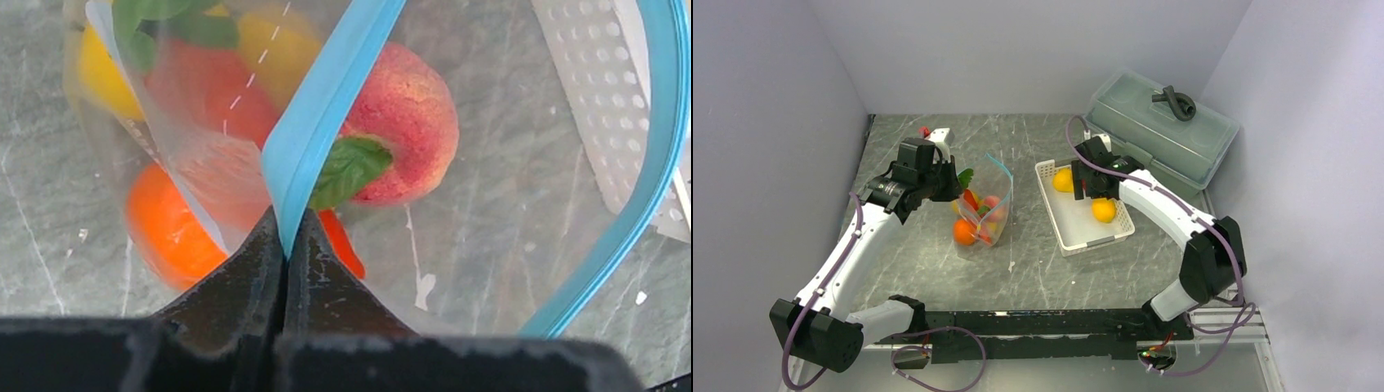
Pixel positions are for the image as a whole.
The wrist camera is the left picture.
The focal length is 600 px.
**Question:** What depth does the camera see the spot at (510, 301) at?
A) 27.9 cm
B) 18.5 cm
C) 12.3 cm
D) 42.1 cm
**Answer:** D) 42.1 cm

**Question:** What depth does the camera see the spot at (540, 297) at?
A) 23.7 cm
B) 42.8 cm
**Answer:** B) 42.8 cm

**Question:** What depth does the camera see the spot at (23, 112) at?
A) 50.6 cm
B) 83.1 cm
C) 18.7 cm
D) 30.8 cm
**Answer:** D) 30.8 cm

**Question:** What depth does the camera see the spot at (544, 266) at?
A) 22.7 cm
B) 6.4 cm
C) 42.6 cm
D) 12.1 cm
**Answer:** C) 42.6 cm

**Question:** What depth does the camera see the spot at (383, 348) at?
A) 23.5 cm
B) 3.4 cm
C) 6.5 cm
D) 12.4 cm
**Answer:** B) 3.4 cm

